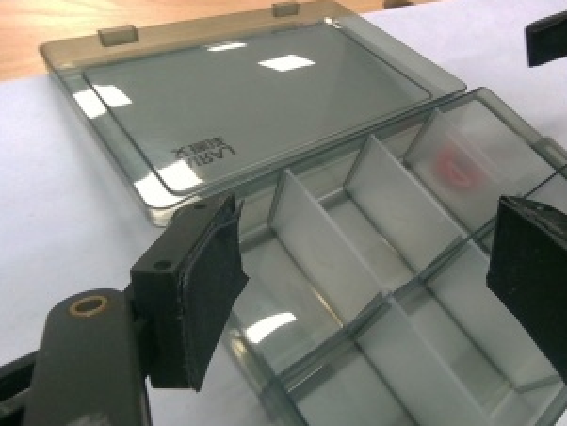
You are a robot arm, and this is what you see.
- Quick one: depth of the spot at (x=259, y=251)?
- 19 cm.
- Could you work out the distance between the spot at (x=259, y=251) and the spot at (x=313, y=221)?
- 4 cm.
- What depth does the camera see the spot at (x=313, y=221) at?
- 16 cm.
- The spot at (x=113, y=311) is it farther from camera than the spot at (x=388, y=404)?
- Nope.
